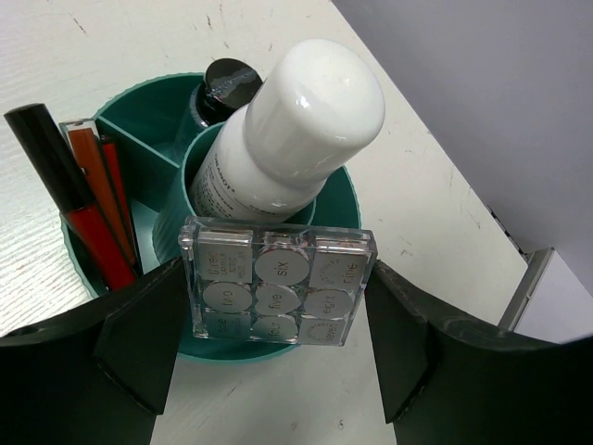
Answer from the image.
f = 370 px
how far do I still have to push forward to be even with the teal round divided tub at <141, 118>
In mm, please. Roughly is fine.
84 millimetres

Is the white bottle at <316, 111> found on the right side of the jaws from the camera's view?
yes

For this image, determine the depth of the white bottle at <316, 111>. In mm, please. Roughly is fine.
94 millimetres

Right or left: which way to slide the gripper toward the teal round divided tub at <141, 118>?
left

